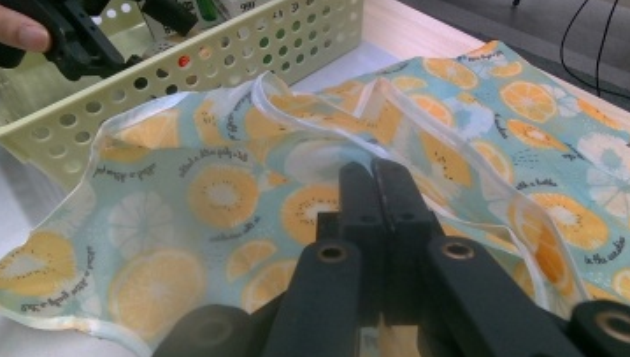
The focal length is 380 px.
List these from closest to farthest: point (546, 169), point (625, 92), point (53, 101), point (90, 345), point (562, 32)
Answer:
point (90, 345) → point (546, 169) → point (53, 101) → point (625, 92) → point (562, 32)

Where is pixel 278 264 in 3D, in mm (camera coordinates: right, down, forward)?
(-21, 50, 226)

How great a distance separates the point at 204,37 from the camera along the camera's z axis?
0.24 metres

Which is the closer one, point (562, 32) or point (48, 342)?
point (48, 342)

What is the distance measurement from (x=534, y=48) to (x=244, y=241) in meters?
1.43

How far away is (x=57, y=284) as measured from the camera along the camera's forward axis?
224 millimetres

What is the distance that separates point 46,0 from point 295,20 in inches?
6.18

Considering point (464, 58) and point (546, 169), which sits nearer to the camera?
point (546, 169)

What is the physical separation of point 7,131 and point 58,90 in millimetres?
171

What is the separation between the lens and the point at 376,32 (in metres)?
0.38

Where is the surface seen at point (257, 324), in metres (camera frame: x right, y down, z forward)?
(-0.009, 0.022, 0.059)

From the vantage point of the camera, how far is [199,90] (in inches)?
10.42

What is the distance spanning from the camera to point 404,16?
1.318ft

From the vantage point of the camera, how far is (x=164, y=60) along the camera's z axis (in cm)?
23.2

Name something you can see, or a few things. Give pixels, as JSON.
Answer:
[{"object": "fruit-print bag", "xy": [211, 196]}]

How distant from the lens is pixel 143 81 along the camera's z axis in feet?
0.78

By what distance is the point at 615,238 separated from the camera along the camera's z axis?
0.698 ft

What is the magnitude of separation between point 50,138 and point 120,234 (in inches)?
2.61
